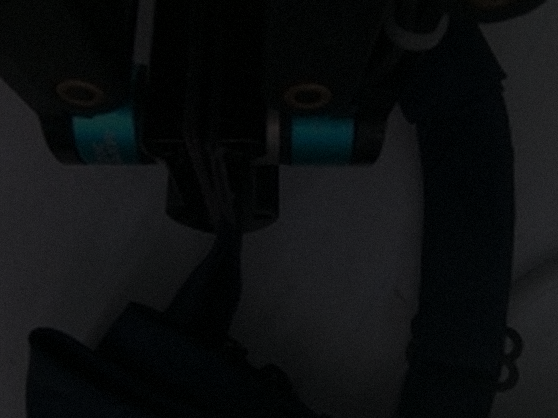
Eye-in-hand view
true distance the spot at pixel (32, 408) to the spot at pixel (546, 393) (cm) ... 11.0
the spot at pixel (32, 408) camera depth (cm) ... 9.6
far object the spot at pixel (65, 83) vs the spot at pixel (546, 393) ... spot at pixel (546, 393)
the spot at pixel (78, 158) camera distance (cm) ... 8.1
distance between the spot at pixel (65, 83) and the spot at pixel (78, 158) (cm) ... 1.5
